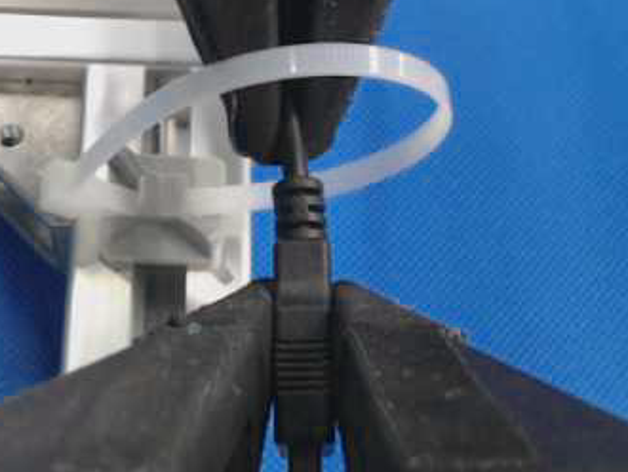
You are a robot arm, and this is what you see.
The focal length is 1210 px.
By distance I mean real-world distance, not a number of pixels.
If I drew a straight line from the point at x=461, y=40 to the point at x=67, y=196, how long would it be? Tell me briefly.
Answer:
About 10.8 centimeters.
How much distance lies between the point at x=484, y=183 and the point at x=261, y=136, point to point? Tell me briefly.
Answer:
It's about 8.7 centimeters.
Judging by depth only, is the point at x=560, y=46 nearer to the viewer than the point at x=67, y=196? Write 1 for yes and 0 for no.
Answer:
0
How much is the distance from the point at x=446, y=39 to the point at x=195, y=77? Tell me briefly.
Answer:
Straight line: 11.4 centimeters.
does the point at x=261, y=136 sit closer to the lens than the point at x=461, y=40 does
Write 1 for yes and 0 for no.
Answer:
1
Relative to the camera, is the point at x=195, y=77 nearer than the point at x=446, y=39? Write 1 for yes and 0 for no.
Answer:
1
